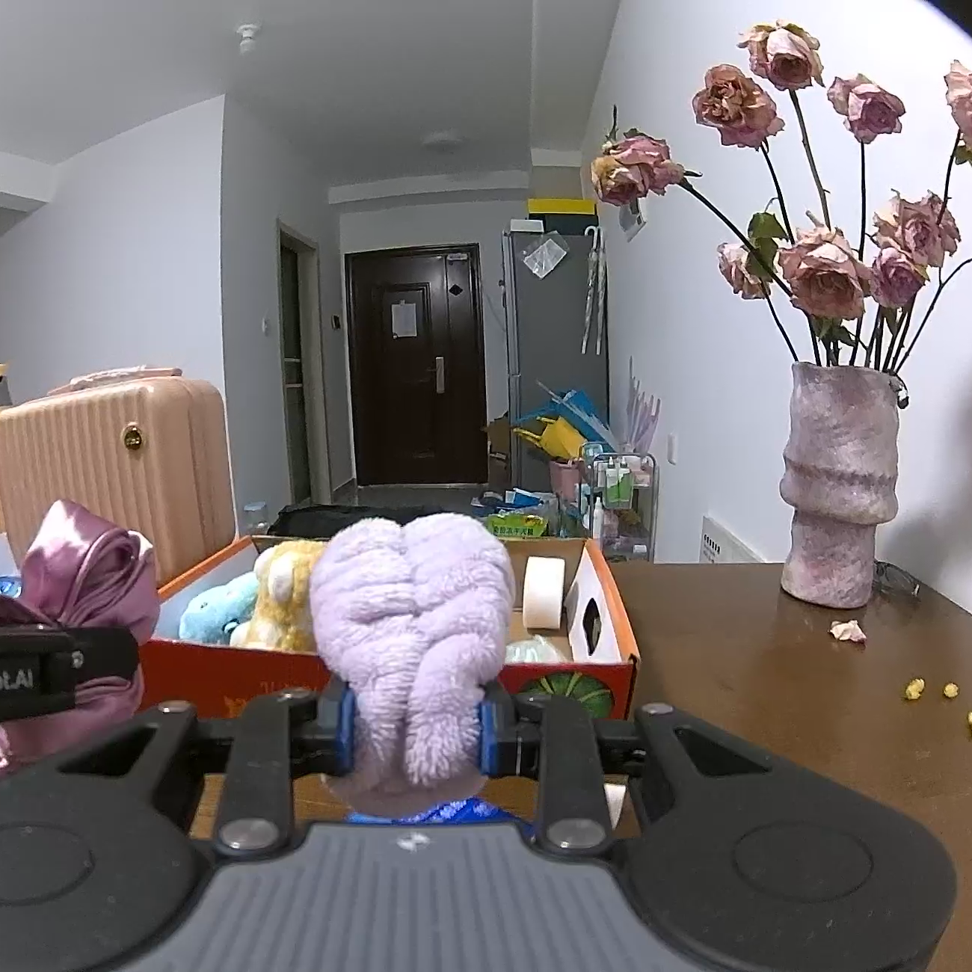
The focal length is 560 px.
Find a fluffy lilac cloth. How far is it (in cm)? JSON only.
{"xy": [414, 599], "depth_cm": 13.0}
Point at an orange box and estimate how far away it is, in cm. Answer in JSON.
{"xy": [608, 599], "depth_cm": 35.6}
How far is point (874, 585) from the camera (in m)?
0.481
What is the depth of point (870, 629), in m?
0.395
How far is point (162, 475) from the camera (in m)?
0.535
